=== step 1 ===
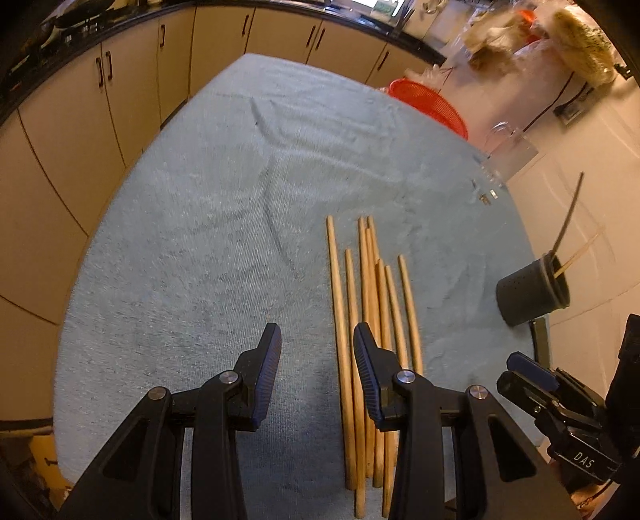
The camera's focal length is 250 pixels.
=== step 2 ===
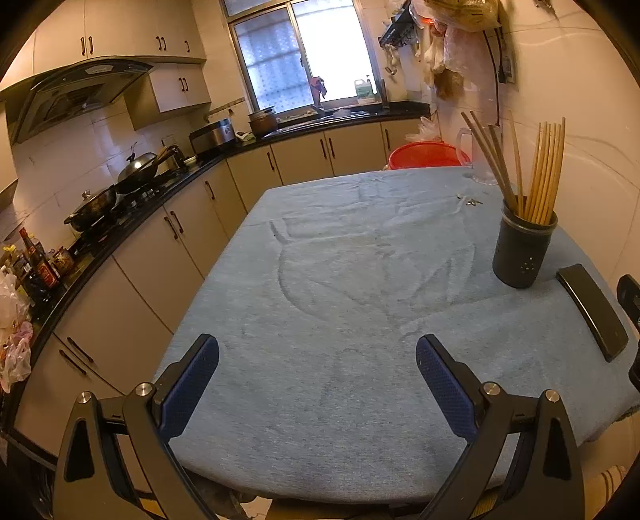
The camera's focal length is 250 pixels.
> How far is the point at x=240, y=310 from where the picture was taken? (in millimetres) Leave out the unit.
334
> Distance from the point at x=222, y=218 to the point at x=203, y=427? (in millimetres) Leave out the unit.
1487
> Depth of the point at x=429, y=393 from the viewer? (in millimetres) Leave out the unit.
190
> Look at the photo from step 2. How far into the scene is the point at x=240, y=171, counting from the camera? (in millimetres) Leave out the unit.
1615
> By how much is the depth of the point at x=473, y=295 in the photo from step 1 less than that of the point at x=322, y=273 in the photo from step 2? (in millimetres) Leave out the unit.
99
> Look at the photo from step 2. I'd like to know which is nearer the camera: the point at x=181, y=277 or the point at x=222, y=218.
point at x=181, y=277
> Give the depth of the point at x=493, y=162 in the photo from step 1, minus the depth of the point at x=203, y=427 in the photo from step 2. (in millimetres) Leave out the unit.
229
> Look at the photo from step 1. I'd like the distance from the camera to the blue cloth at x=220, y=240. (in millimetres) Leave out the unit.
188
